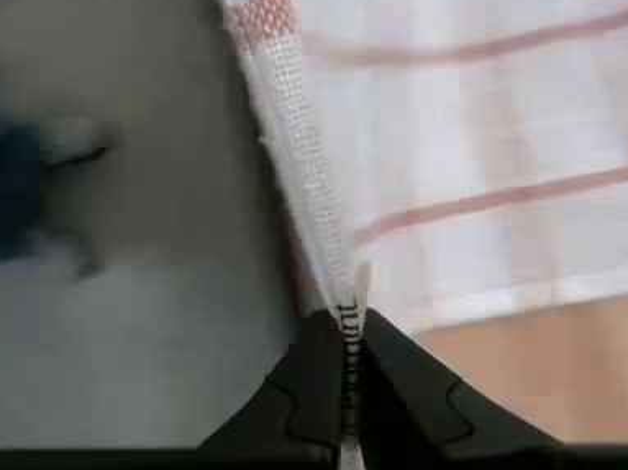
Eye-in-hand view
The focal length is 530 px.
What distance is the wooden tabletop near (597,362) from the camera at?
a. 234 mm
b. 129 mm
a
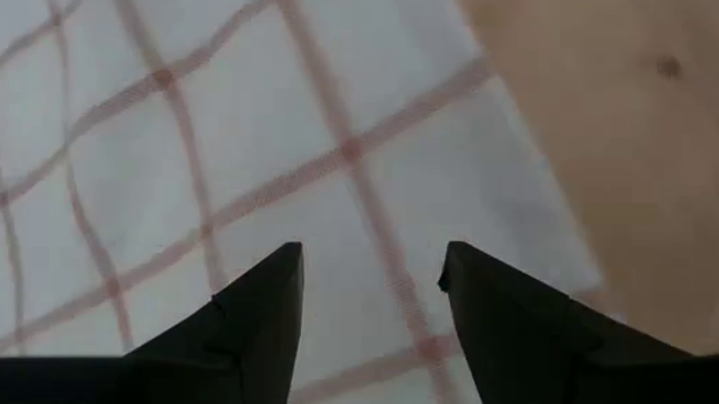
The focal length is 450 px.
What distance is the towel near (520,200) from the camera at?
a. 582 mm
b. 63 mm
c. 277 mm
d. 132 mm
d
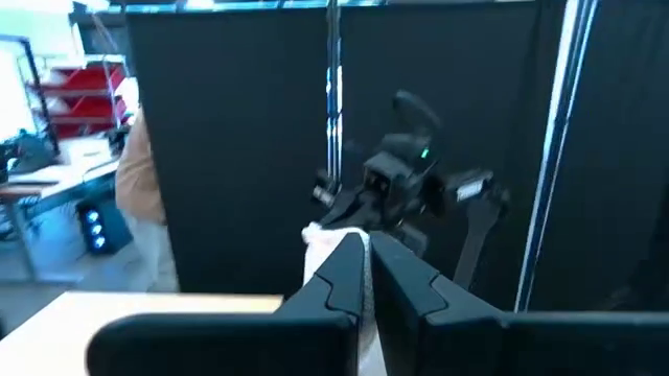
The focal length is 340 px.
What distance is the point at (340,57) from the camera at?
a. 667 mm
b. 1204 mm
b
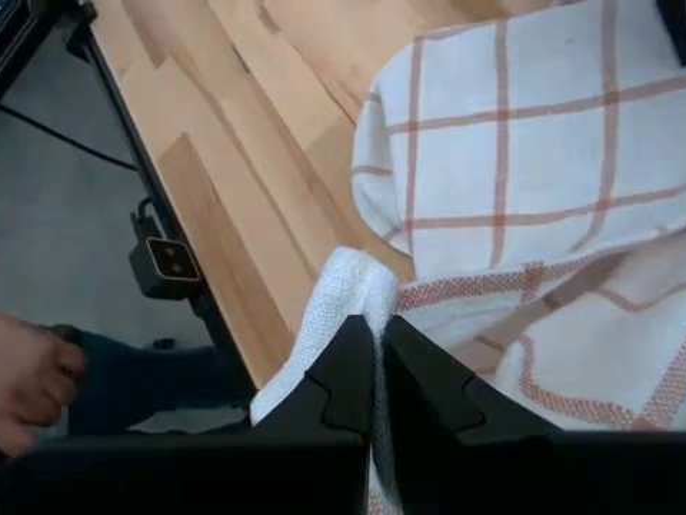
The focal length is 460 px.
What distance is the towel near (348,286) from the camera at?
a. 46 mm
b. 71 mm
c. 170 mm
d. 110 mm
d
